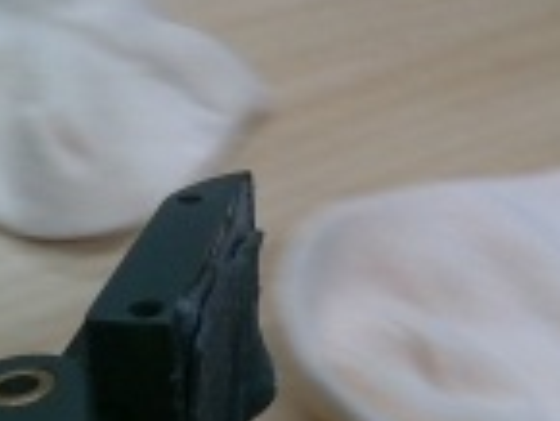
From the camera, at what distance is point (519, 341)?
0.529ft

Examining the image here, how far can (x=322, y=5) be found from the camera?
0.249 metres

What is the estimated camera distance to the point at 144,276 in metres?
0.079

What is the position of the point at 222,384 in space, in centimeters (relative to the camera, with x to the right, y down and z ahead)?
(-0.5, 1.7, 8.4)

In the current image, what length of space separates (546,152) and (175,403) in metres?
0.166

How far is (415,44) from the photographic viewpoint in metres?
0.242

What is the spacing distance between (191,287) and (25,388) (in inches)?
0.63

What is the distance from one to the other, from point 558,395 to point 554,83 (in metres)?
0.116

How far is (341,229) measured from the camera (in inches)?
6.64

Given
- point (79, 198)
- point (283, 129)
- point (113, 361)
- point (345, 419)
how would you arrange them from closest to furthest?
point (113, 361) < point (345, 419) < point (79, 198) < point (283, 129)

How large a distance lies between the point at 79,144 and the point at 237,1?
0.084 metres

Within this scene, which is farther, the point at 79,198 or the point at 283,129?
the point at 283,129

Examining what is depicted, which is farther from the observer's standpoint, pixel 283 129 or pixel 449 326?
pixel 283 129

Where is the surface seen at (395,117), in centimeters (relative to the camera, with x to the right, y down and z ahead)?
(3.1, -2.4, 21.6)

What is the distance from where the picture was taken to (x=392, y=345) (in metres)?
0.152

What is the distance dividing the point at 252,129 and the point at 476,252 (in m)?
0.064

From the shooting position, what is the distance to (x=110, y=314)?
7.3 cm

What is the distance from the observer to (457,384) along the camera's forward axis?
0.493 ft

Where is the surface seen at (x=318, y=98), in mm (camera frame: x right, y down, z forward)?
(11, -29, 217)

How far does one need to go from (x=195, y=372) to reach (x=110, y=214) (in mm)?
106

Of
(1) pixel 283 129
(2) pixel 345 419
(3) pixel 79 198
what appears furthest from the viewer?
(1) pixel 283 129

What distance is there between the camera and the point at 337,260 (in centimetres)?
16.4
